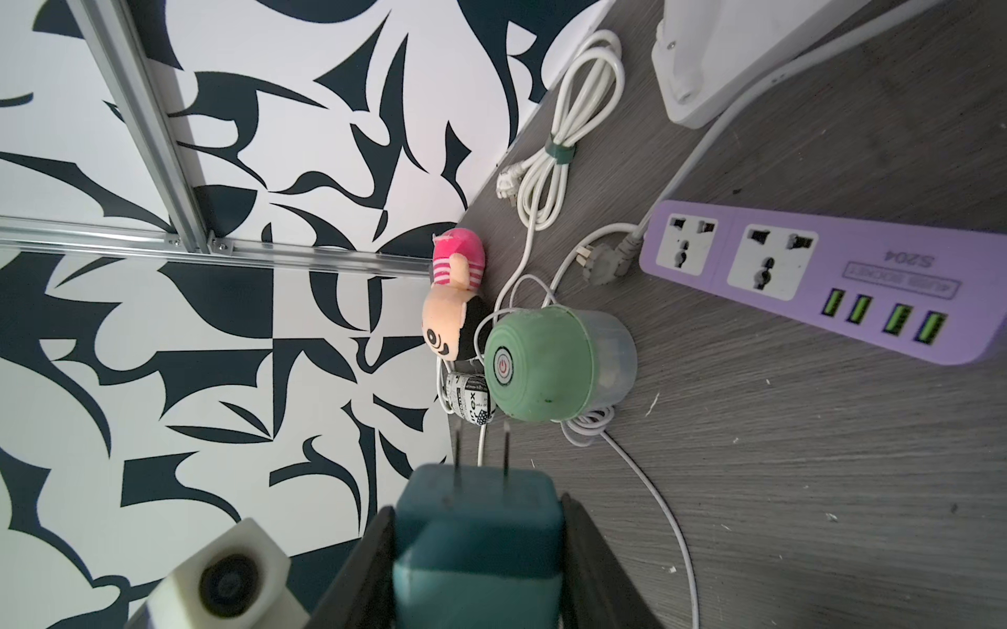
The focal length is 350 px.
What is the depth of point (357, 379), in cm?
66.9
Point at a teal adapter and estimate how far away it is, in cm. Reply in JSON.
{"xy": [480, 565], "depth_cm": 7.6}
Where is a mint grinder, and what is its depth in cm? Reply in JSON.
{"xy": [552, 370], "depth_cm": 24.9}
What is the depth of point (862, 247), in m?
0.16
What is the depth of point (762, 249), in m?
0.20
